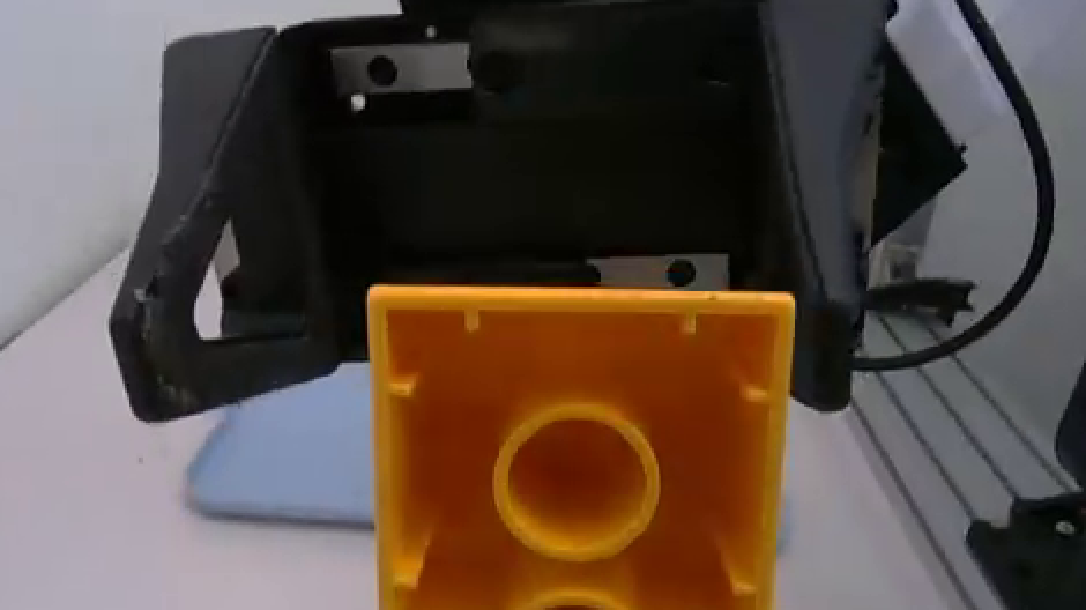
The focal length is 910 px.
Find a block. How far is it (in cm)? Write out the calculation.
Position in the image: (578, 444)
Edge pixels: (380, 593), (770, 593)
Size in the image = 770 - 380 = 390 px
Real size ≈ 3.3 cm
Distance from the camera = focal length × real size / size in the image = 910 × 3.3 / 390 = 7.7 cm
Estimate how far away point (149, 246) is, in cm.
11.5
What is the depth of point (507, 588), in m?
0.083
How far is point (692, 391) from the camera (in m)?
0.079
